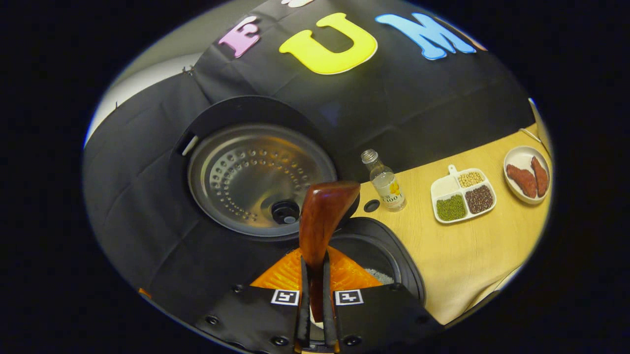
the wooden spoon seen at (322,216) camera range - 8.8 cm
viewer distance to the point at (266,113) - 14.0 cm
3D dist the point at (371,117) to the wooden spoon seen at (322,216) - 53.4 cm
measured distance the point at (403,219) to the point at (433,150) - 33.7 cm
the point at (436,162) minus the point at (403,219) depth - 8.5 cm
d(the point at (314,203), the point at (266,113)) - 11.6 cm
est. distance the point at (393,195) to the point at (436,162) - 28.0 cm
